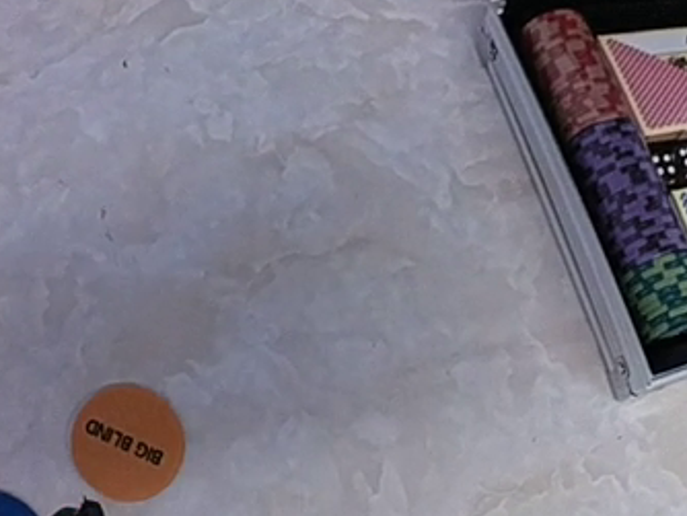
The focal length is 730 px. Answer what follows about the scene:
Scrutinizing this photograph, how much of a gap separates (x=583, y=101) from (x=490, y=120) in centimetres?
5.5

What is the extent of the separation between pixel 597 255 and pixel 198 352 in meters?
0.177

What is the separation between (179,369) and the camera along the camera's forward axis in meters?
0.304

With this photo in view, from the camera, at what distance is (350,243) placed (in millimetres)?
332

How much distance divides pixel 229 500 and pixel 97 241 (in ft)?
0.429

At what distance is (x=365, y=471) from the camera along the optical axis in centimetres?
29.3

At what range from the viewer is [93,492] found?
281 millimetres

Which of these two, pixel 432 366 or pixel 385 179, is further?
pixel 385 179

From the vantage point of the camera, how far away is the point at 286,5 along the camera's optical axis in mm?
384

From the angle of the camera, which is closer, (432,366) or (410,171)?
(432,366)

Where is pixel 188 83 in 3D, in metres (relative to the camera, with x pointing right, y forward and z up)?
(-0.080, 0.360, 0.088)

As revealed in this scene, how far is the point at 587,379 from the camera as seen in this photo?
31.3 cm

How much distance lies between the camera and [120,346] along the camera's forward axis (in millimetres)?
306

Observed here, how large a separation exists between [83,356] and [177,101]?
136 mm

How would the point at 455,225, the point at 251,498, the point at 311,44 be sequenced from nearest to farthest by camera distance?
the point at 251,498
the point at 455,225
the point at 311,44

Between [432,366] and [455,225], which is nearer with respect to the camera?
[432,366]

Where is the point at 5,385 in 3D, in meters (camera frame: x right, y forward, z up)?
(-0.149, 0.294, -0.058)

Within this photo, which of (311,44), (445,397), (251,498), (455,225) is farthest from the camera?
(311,44)

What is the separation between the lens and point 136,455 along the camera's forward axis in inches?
11.21

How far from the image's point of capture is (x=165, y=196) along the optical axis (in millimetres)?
335

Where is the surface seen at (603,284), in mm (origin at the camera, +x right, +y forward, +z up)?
(112, 300, -13)

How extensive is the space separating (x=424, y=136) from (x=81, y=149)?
0.172 metres

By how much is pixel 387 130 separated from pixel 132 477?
203mm
